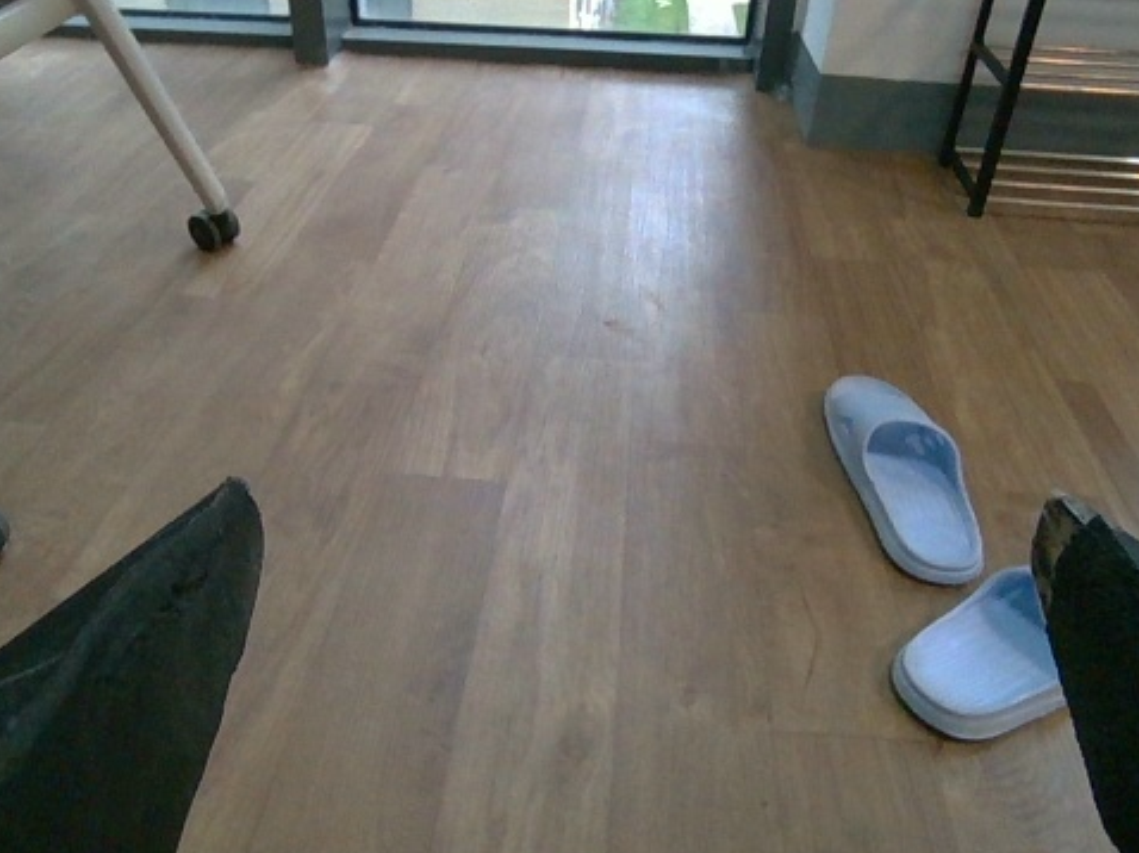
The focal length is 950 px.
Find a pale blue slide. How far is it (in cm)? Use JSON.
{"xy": [901, 463], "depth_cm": 80.9}
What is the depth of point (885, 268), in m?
1.144
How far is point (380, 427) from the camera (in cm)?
87.6
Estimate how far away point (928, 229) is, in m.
1.229
